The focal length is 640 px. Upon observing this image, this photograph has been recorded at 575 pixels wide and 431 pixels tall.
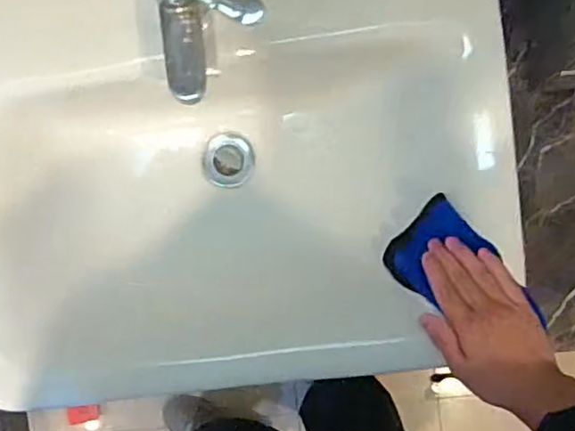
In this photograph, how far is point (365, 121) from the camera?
675 mm

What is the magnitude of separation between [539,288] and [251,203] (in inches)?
12.85

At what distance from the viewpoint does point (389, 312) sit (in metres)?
0.66

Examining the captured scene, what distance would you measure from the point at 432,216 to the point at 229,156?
242 mm

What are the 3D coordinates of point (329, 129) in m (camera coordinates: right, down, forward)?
(0.043, -0.086, 0.693)

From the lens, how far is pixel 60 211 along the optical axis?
26.95 inches

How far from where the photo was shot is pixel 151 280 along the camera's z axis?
2.360 ft

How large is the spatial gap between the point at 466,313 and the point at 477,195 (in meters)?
0.12

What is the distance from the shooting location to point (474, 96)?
0.61m

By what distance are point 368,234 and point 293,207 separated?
91 millimetres

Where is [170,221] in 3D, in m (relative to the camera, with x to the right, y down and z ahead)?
(-0.133, 0.009, 0.727)

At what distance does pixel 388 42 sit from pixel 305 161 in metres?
0.14

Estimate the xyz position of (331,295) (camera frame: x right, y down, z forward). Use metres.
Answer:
(0.047, 0.090, 0.700)

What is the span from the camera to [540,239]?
0.68 metres

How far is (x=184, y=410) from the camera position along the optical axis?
131.0 cm

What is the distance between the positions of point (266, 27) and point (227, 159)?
0.473 feet

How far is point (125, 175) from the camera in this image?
0.71 m

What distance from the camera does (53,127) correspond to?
682 mm
